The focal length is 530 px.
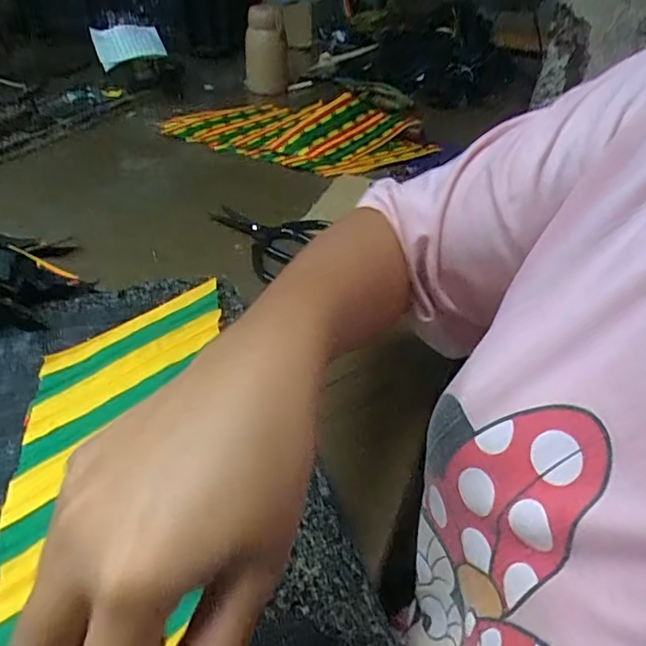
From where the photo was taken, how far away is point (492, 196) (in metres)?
0.296

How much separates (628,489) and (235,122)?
812 millimetres

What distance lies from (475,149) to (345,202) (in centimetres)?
44.6

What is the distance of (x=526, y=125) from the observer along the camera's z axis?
294 millimetres

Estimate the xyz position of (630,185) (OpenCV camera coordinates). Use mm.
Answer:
(135, -60, 234)

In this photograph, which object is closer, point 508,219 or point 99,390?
point 508,219

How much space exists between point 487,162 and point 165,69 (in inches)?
35.05

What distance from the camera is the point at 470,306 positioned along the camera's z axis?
1.197ft

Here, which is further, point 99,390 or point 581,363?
point 99,390

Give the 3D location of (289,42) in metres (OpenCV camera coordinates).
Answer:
(-0.072, -0.595, 1.130)

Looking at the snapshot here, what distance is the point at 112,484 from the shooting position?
6.35 inches

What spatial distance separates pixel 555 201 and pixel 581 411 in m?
0.112

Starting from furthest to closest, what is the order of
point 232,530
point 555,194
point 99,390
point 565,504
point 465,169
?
1. point 99,390
2. point 465,169
3. point 555,194
4. point 565,504
5. point 232,530

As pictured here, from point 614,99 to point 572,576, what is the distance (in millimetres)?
212

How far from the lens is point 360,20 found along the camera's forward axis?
114.9 centimetres

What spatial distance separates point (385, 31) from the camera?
1.113 m

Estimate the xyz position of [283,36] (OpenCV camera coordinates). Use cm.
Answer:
(-7.9, -58.1, 108.3)

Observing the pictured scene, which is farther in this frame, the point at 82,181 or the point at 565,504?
the point at 82,181

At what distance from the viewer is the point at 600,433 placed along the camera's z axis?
0.207 meters

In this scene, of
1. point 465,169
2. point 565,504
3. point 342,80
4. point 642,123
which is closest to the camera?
point 565,504

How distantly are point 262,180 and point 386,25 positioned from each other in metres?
0.605

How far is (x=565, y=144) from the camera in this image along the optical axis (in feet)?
0.873

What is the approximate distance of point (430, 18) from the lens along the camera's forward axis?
112.2 cm
